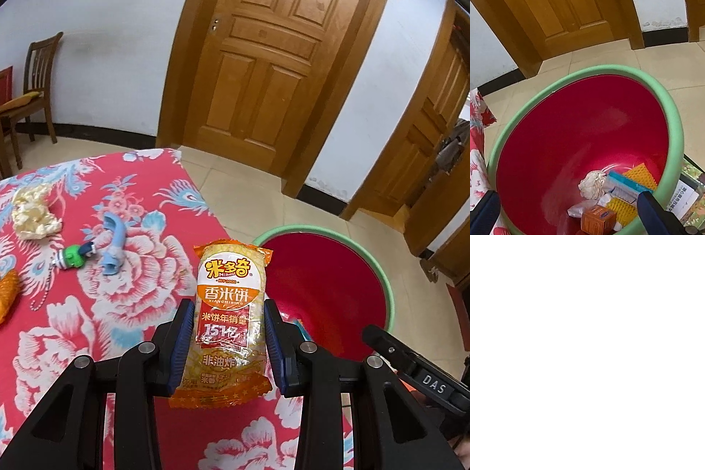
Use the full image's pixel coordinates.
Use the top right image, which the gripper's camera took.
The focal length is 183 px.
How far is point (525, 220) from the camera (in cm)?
23.4
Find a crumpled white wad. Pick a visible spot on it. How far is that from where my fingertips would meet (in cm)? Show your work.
Where the fingertips would meet: at (571, 192), depth ~ 12.9 cm
Crumpled white wad: at (593, 184), depth ~ 39.0 cm
Forward = object depth - fingertip depth = 39.0 - 12.9 = 26.1 cm
Right of the fingertips ~ 5.0 cm
Down from the fingertips ~ 5.6 cm
Distance = sqrt(forward**2 + right**2 + down**2) = sqrt(26.1**2 + 5.0**2 + 5.6**2) = 27.2 cm
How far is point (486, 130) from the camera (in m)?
1.315
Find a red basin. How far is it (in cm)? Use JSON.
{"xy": [675, 130], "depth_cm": 13.9}
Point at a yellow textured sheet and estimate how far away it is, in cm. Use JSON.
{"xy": [639, 176], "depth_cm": 36.9}
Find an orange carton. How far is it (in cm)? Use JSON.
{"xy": [597, 220], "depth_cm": 29.8}
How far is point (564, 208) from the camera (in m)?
0.364
